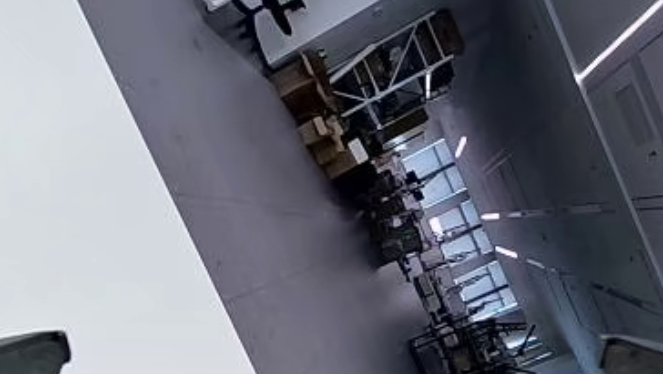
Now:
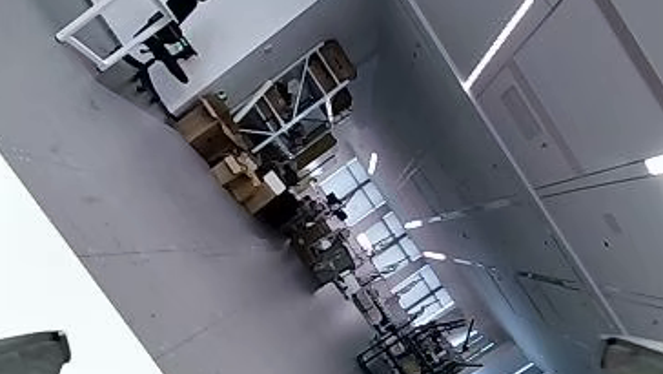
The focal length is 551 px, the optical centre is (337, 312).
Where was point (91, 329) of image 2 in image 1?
[167, 259]
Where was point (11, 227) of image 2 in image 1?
[100, 129]
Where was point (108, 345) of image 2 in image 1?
[182, 280]
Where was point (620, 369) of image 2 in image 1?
on the gripper
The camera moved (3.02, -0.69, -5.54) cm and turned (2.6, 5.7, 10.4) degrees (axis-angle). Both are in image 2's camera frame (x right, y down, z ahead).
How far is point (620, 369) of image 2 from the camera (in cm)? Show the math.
Same point in image 1: it moves with the camera, so can't triangulate
Depth: about 9.0 cm
